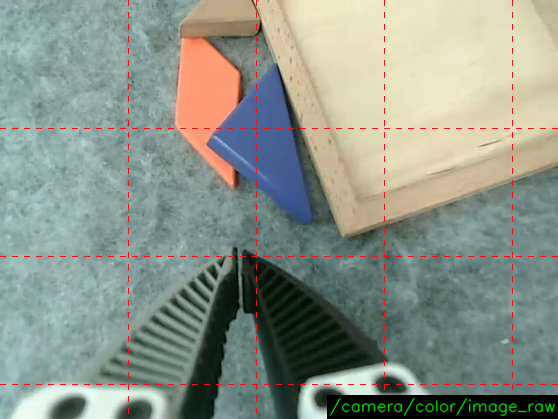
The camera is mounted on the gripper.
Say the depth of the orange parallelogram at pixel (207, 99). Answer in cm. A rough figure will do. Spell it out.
fifteen centimetres

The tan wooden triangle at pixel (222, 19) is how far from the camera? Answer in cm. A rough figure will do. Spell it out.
fifteen centimetres

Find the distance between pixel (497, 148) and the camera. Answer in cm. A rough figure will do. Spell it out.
fourteen centimetres

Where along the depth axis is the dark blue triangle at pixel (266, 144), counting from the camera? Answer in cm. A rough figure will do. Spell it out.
fourteen centimetres

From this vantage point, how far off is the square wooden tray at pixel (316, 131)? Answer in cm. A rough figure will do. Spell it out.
fourteen centimetres

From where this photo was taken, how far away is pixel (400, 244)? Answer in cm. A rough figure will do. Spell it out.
fourteen centimetres

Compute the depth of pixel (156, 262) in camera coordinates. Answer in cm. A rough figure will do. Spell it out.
fourteen centimetres

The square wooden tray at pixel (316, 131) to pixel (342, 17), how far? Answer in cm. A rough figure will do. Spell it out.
five centimetres

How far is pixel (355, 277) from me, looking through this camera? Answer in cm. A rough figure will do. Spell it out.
thirteen centimetres

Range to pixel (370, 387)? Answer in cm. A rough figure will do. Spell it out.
seven centimetres

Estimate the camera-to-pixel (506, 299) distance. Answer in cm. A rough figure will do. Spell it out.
thirteen centimetres

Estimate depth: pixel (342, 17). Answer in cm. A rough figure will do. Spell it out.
fifteen centimetres

